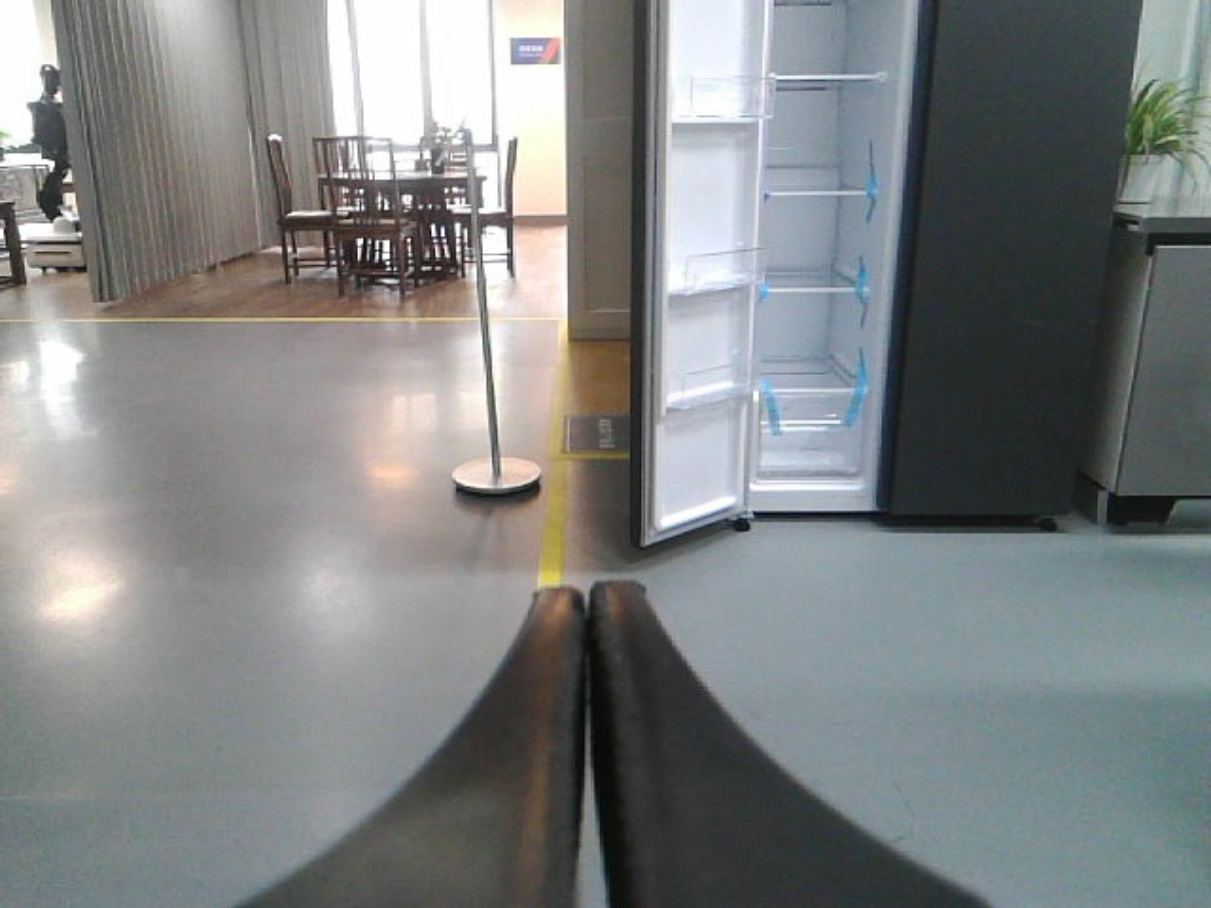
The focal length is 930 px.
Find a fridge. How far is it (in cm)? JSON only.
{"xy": [825, 180], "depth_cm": 267.8}
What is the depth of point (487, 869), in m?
0.06
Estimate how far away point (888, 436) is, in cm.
240.5
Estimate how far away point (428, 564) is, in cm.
227.3
